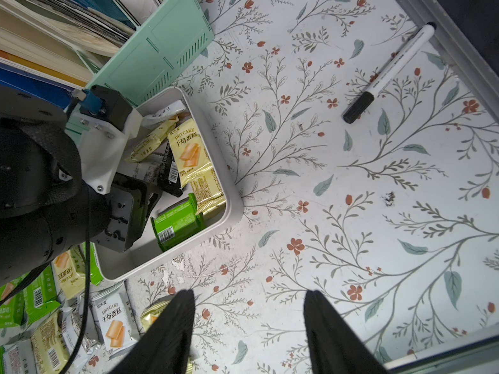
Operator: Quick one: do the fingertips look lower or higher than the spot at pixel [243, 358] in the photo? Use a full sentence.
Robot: In the photo, the fingertips appear higher than the spot at pixel [243, 358].
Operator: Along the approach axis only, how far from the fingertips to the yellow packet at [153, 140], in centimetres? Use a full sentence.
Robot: For the fingertips to be even with the yellow packet at [153, 140], the arm must advance 23.3 cm.
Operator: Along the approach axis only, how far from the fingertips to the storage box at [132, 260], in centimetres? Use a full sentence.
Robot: For the fingertips to be even with the storage box at [132, 260], the arm must advance 16.8 cm.
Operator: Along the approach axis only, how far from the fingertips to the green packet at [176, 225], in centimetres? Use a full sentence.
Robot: For the fingertips to be even with the green packet at [176, 225], the arm must advance 17.1 cm.
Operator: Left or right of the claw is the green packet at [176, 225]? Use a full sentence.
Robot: To reach the green packet at [176, 225], the hand has to go left.
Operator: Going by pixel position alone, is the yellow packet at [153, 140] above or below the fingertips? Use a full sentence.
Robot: The yellow packet at [153, 140] appears above the fingertips in the photo.
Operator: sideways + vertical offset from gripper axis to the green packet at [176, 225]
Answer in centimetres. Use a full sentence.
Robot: To center the green packet at [176, 225] on the tool axis, the gripper moves 10.3 cm to the left and 9.4 cm down.
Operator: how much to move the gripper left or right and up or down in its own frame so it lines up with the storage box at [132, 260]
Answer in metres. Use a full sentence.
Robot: The alignment correction needed for the storage box at [132, 260] in the end effector's frame is 0.177 m to the left and 0.152 m down.
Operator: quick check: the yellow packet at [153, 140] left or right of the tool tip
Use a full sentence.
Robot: The side of the gripper that the yellow packet at [153, 140] is on is the left.
